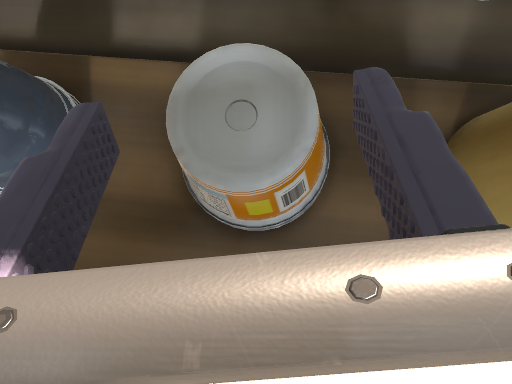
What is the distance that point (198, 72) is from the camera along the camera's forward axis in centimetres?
18.0

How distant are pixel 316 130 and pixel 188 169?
0.051 meters

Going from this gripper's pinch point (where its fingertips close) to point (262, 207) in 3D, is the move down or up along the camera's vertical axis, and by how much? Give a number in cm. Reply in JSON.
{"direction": "down", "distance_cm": 3.3}

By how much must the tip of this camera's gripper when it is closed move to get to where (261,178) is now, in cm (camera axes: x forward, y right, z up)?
(2.1, 1.1, -2.1)

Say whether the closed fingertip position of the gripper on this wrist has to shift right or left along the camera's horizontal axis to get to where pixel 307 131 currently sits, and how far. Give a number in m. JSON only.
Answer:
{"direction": "right", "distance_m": 0.028}

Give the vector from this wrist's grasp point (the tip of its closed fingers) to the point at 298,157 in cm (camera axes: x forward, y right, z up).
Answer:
(2.2, 2.5, -1.3)

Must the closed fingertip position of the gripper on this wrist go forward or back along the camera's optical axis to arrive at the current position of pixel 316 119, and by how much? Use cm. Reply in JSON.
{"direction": "forward", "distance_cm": 2.4}

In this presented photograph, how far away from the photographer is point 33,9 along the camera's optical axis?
0.315 m

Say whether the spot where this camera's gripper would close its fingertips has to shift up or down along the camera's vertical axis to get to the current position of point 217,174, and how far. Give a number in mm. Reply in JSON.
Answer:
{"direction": "down", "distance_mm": 19}

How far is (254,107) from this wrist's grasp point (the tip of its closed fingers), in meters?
0.030

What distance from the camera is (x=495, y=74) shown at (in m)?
0.283

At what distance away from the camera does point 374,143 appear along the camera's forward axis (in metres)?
0.118

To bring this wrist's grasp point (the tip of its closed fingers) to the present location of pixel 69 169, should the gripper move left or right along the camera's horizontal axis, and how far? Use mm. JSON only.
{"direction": "left", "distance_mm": 40}

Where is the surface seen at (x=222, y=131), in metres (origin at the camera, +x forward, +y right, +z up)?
(0.177, -0.013, 0.023)

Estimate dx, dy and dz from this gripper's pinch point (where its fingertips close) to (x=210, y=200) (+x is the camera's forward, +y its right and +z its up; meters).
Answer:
(0.057, -0.012, -0.030)

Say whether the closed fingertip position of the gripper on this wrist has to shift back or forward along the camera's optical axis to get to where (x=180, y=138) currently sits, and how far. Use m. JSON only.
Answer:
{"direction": "forward", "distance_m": 0.026}

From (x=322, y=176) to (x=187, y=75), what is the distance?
92 mm

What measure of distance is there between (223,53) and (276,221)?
9.1cm

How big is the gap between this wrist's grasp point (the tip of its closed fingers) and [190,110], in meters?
0.035

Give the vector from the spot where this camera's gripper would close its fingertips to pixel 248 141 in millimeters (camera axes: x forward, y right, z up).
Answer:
(26, 6, -6)
